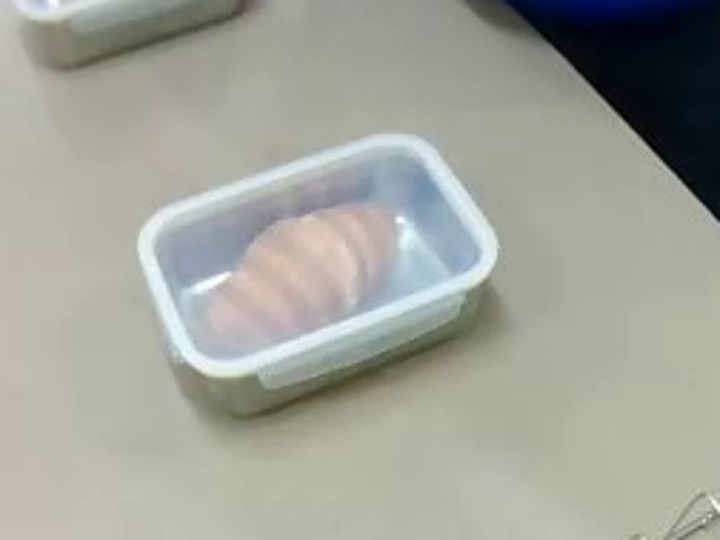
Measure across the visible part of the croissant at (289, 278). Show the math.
True span: about 12.5 cm
Endpoints: (209, 305), (397, 242)
Apparent span = sqrt((397 - 209)^2 + (305 - 242)^2) = 198 px
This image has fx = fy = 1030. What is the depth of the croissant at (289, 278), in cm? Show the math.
Depth = focal length * true span / apparent span = 1030 * 12.5 / 198 = 65.0 cm
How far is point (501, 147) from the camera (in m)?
0.716
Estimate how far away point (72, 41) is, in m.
0.734
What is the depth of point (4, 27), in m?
0.803
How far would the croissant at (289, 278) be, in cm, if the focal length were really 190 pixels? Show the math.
Depth = focal length * true span / apparent span = 190 * 12.5 / 198 = 12.0 cm
